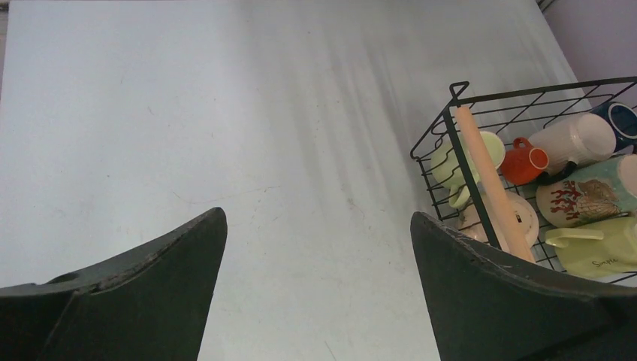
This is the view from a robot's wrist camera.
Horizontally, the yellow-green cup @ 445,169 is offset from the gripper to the right.
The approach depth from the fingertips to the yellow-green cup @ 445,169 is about 0.253 meters.
